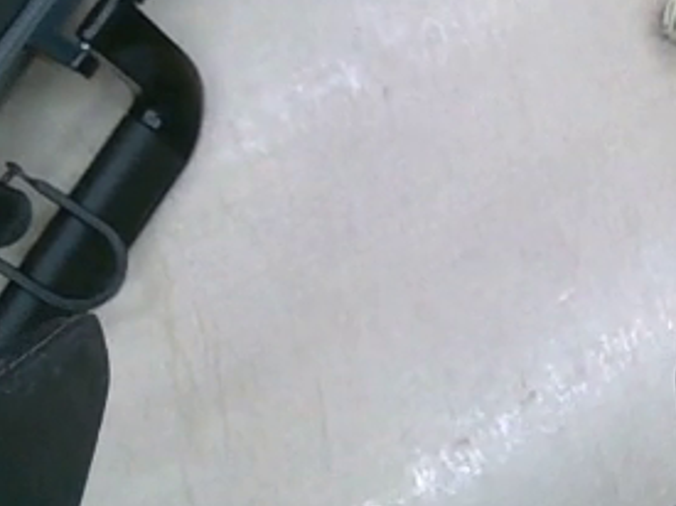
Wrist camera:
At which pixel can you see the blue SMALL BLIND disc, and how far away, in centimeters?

No blue SMALL BLIND disc in view, so I can't say.

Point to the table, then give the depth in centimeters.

x=421, y=386, 37.2 cm

